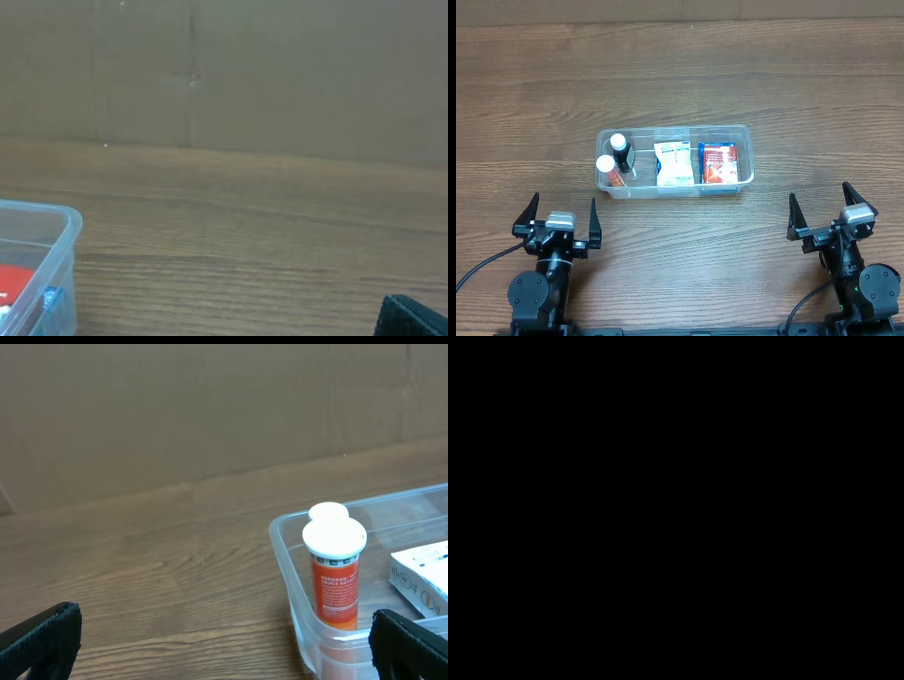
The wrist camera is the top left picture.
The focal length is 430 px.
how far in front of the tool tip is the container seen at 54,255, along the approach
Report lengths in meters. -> 0.133 meters
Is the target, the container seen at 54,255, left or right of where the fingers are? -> left
